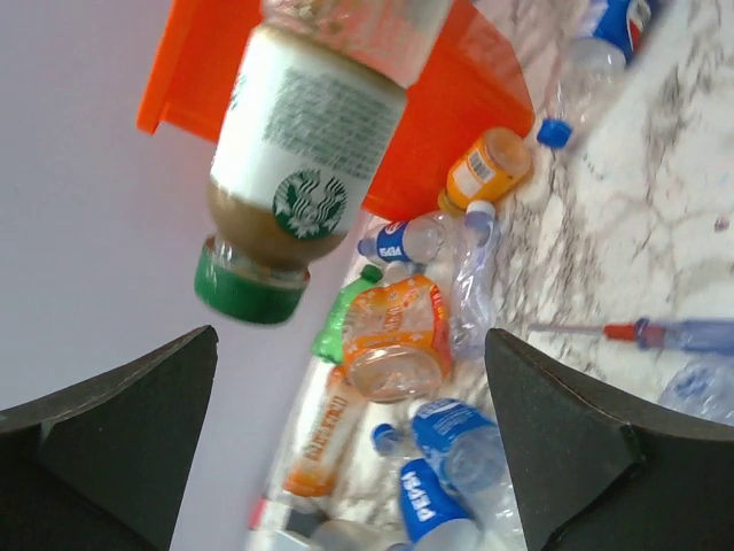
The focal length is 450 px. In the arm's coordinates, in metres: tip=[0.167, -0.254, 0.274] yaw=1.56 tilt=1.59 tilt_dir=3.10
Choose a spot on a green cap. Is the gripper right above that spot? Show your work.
Green cap: pixel (246, 299)
Where the gripper would land: (716, 485)
Error right in the image ≈ -0.017 m
Error up in the image ≈ 0.013 m
Image right, in the arm's axes = (cos(yaw), sin(yaw)) = (cos(1.56), sin(1.56)) = (0.011, 1.000)
Image up, in the arm's axes = (-sin(yaw), cos(yaw)) = (-1.000, 0.011)
Move = error right * image right + error up * image up = -0.017 * (0.011, 1.000) + 0.013 * (-1.000, 0.011) = (-0.013, -0.017) m
Target = tip + move = (0.167, -0.254) + (-0.013, -0.017) = (0.154, -0.271) m
Distance to move = sqrt((-0.013)^2 + (-0.017)^2) = 0.021 m
Lined up (within 0.02 m)? 0.021 >= 0.02, so no
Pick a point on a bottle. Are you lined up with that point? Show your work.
Bottle: pixel (314, 111)
Where the gripper would land: (716, 485)
Error right in the image ≈ 0.044 m (as if seen from straight overhead; perspective puts the point's pixel left of the landing spot)
Error up in the image ≈ 0.035 m
Image right, in the arm's axes = (cos(yaw), sin(yaw)) = (cos(1.56), sin(1.56)) = (0.011, 1.000)
Image up, in the arm's axes = (-sin(yaw), cos(yaw)) = (-1.000, 0.011)
Move = error right * image right + error up * image up = 0.044 * (0.011, 1.000) + 0.035 * (-1.000, 0.011) = (-0.035, 0.044) m
Target = tip + move = (0.167, -0.254) + (-0.035, 0.044) = (0.132, -0.210) m
Distance to move = sqrt((-0.035)^2 + 0.044^2) = 0.056 m
Lined up (within 0.02 m)? 0.056 >= 0.02, so no
